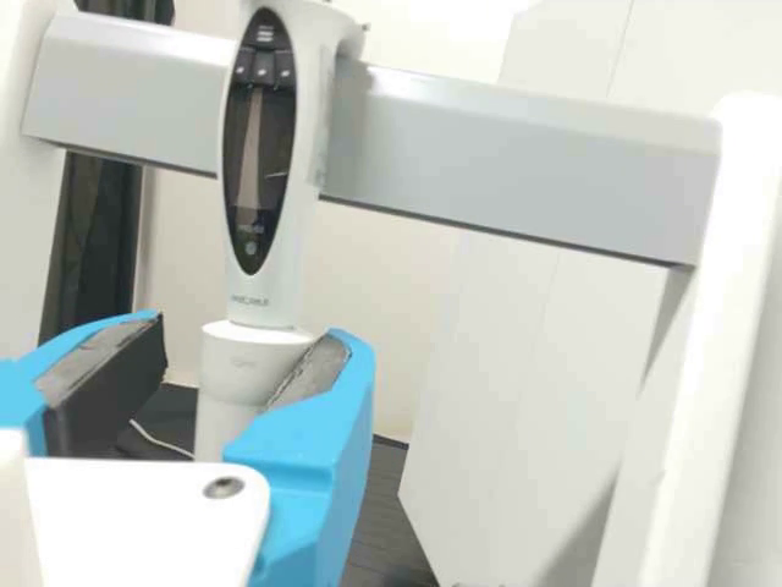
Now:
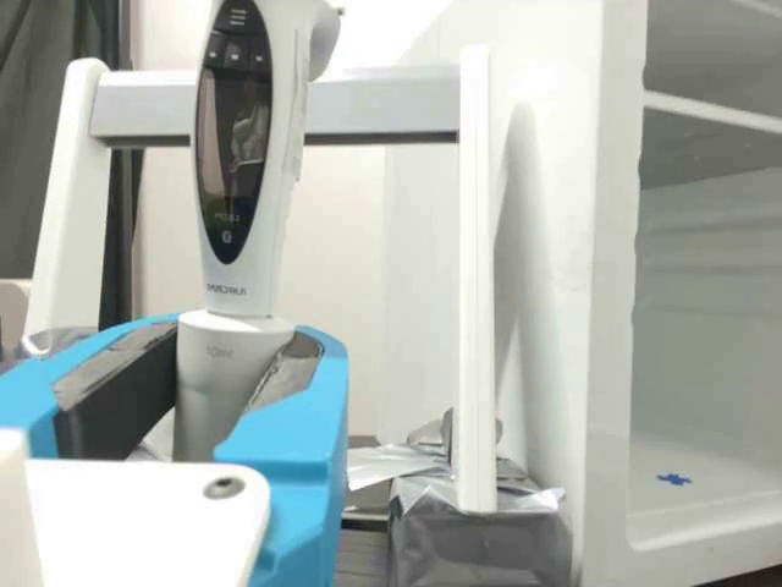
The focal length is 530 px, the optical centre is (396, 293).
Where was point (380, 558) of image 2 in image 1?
out of view
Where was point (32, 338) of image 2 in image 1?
out of view
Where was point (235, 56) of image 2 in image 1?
moved
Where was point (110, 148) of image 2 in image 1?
[63, 149]
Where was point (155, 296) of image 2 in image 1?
[167, 210]
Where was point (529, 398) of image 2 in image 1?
out of view
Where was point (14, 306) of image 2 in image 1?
out of view
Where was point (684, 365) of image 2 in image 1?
out of view
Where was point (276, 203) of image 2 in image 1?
moved
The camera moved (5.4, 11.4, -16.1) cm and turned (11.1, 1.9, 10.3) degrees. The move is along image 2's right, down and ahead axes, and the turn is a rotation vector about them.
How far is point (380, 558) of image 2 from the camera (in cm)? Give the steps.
In image 1: out of view, so can't triangulate
Estimated depth ≈ 45.2 cm
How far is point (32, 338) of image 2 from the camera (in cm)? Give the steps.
In image 1: out of view, so can't triangulate
Estimated depth ≈ 32.8 cm
